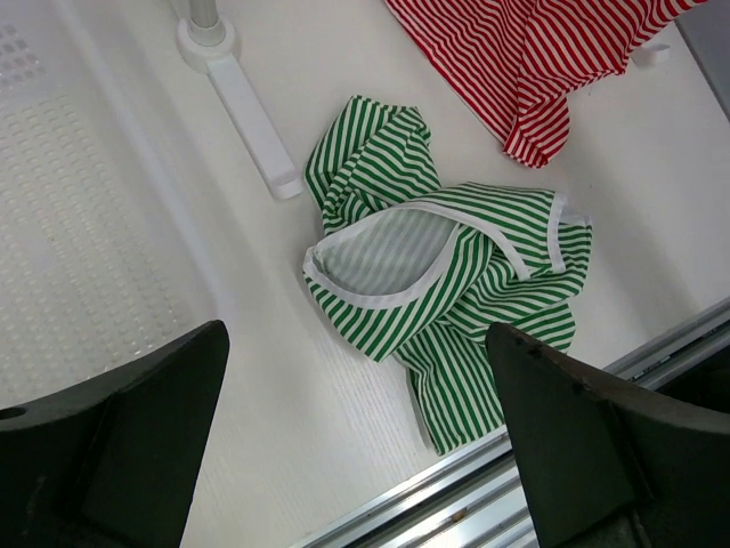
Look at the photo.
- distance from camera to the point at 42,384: 14.8 in
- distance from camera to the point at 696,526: 2.4 in
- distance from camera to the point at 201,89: 17.7 in
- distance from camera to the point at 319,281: 15.9 in
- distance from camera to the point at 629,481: 2.9 in
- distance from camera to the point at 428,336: 17.0 in
